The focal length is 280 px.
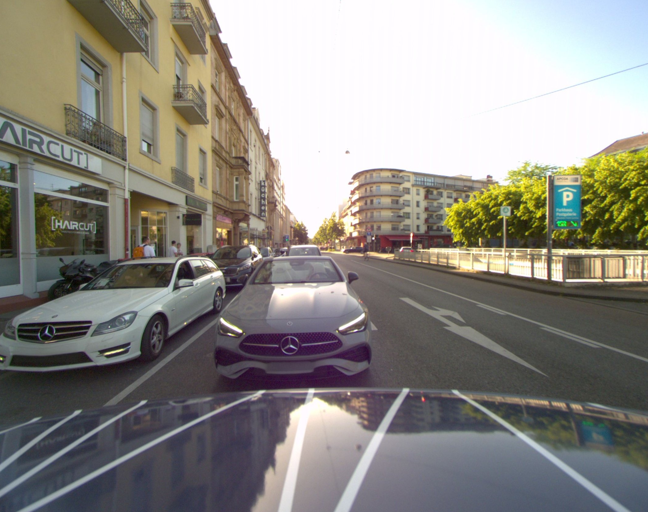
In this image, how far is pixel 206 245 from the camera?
1767 cm

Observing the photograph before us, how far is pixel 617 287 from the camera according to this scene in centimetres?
993

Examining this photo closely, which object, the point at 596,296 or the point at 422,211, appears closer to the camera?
the point at 596,296

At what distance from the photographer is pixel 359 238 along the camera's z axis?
2780 inches

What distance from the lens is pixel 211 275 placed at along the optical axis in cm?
680

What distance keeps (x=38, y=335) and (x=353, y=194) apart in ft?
246

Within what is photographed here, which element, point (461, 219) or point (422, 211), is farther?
point (422, 211)

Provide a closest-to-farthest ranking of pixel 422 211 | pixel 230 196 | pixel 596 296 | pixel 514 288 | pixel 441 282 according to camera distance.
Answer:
pixel 596 296, pixel 514 288, pixel 441 282, pixel 230 196, pixel 422 211

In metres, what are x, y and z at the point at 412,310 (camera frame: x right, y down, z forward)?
(2.21, 1.36, 7.23)

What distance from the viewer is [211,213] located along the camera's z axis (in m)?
18.5

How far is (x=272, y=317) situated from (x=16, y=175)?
7738mm

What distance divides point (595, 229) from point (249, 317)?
87.3ft

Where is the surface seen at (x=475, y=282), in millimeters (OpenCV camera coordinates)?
(6851, 1202, 13100)

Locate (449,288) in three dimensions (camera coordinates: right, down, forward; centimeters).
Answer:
(481, 124, 1111)

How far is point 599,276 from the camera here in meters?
9.99

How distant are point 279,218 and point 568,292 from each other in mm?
53776

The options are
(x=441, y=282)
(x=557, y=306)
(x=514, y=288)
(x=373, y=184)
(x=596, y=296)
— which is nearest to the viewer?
(x=557, y=306)

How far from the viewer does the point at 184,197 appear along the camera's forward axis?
14.5m

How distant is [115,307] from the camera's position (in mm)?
3889

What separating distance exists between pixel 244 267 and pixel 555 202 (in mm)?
11497

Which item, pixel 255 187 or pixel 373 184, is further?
pixel 373 184

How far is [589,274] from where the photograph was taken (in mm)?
10017

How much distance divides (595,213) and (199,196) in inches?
1035
